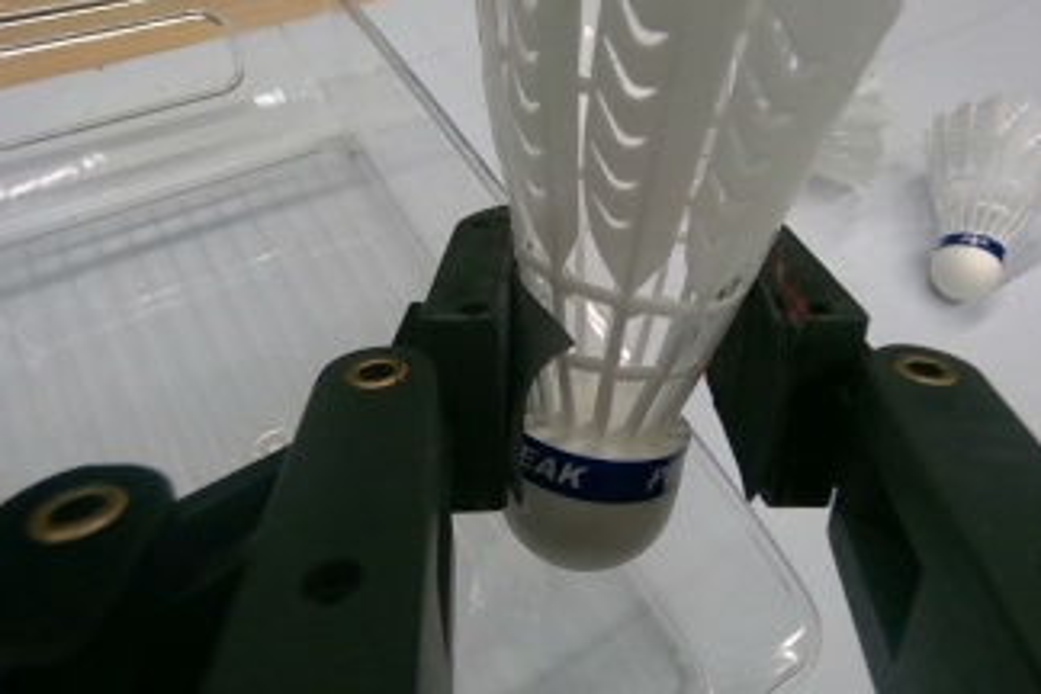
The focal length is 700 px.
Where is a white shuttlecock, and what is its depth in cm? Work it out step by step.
Location: (1007, 146)
Edges: (926, 148), (1028, 221)
Size in pixels = √((1028 - 926)² + (221 - 148)²) = 125 px
Physical size ≈ 5.1 cm
Depth = focal length × physical size / size in pixels = 700 × 5.1 / 125 = 28.6 cm
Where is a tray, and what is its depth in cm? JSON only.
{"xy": [194, 181], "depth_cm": 27.3}
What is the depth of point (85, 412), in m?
0.216
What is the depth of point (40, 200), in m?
0.258
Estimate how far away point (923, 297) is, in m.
0.291
